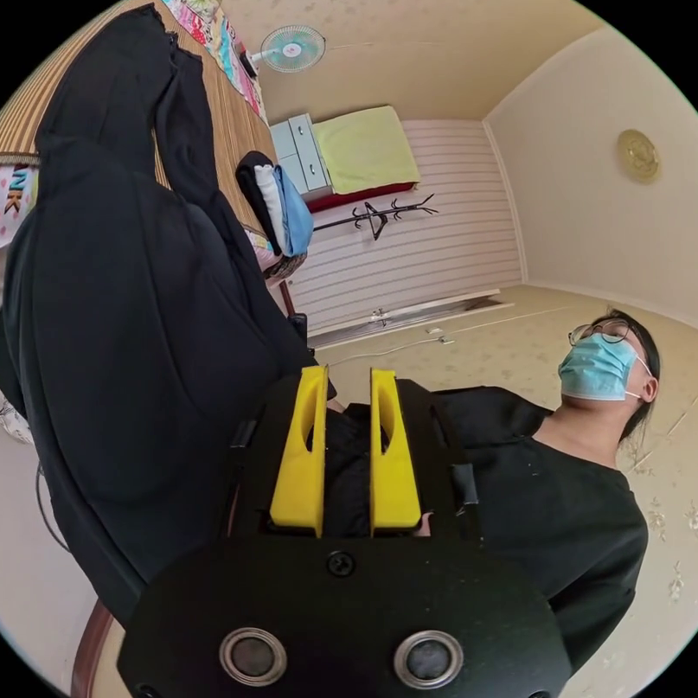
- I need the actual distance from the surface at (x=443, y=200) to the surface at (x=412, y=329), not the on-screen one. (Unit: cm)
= 173
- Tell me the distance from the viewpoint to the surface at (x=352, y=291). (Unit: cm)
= 269
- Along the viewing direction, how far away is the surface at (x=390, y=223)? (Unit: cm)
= 246
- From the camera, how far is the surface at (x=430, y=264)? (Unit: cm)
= 260
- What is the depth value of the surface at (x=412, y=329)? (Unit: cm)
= 181
